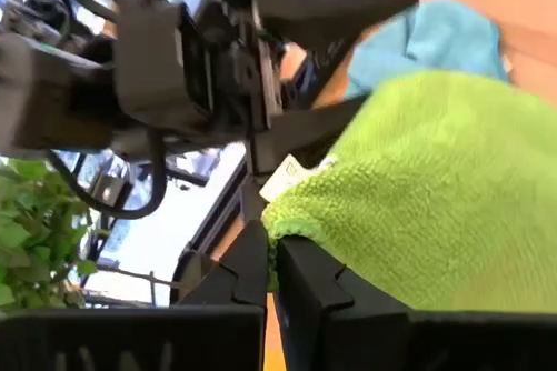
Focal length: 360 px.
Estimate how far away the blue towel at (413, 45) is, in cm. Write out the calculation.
Real size ≈ 15.9 cm
Edge pixels: (354, 52), (499, 37)
Size in pixels = √((499 - 354)² + (52 - 37)²) = 146 px
Distance = focal length · real size / size in pixels = 360 · 15.9 / 146 = 39.2 cm
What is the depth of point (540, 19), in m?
0.337
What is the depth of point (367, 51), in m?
0.460
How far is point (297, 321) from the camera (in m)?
0.079
